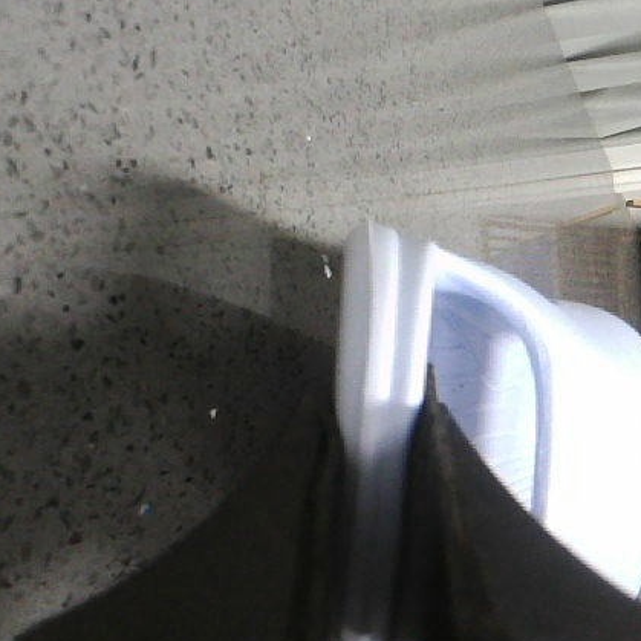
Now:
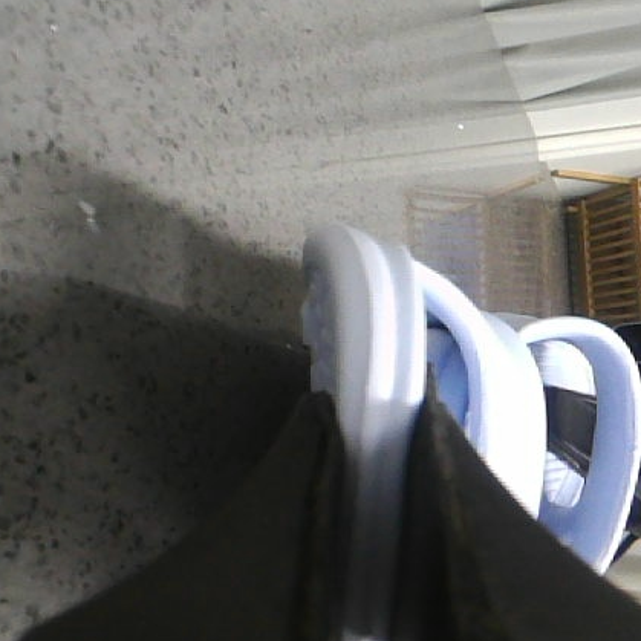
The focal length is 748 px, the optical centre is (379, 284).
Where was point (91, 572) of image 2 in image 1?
hidden
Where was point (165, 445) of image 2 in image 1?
hidden
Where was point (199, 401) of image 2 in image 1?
hidden
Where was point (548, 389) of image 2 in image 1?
hidden
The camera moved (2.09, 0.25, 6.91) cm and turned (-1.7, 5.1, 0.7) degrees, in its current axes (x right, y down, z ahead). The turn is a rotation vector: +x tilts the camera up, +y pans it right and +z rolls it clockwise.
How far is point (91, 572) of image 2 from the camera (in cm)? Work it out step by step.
Match in image 1: hidden, so can't triangulate
Depth by eye: about 15.0 cm
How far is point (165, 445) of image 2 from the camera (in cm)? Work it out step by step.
Match in image 1: hidden, so can't triangulate
Depth by eye: about 17.5 cm
